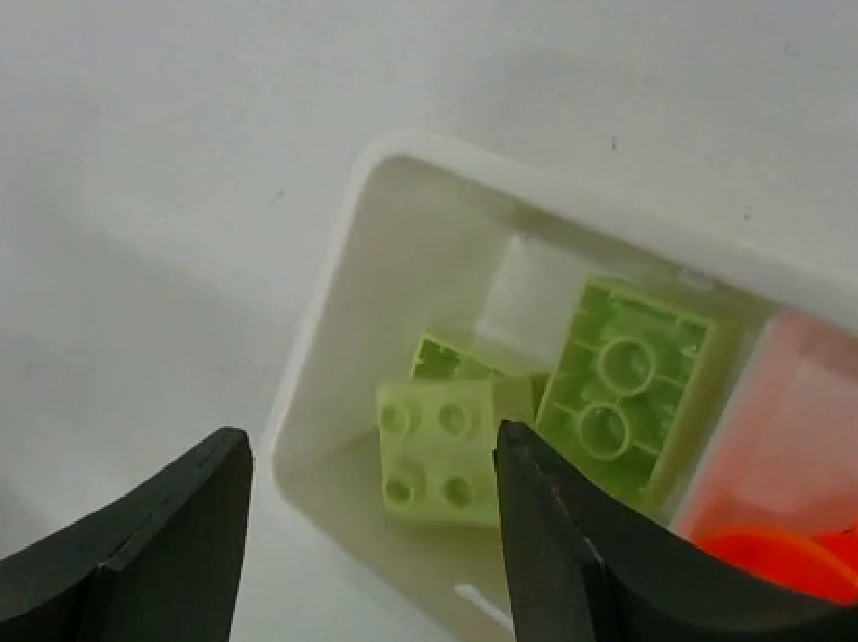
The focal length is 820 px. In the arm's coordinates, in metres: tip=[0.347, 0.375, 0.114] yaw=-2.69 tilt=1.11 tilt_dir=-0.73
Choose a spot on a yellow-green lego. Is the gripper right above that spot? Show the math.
Yellow-green lego: at (435, 424)
Spot straight below the gripper: (478, 438)
Gap right in the picture ~ -0.011 m
Gap up in the picture ~ 0.003 m
Picture right, in the arm's axes = (cos(yaw), sin(yaw)) = (cos(-2.69), sin(-2.69)) = (-0.900, -0.436)
Picture up, in the arm's axes = (-sin(yaw), cos(yaw)) = (0.436, -0.900)
Move = gap right * picture right + gap up * picture up = -0.011 * (-0.900, -0.436) + 0.003 * (0.436, -0.900) = (0.011, 0.002) m
New position = tip + move = (0.347, 0.375) + (0.011, 0.002) = (0.358, 0.377) m
Length of the move = sqrt(0.011**2 + 0.002**2) = 0.011 m
Lined up (within 0.02 m)? 0.011 < 0.02, so yes
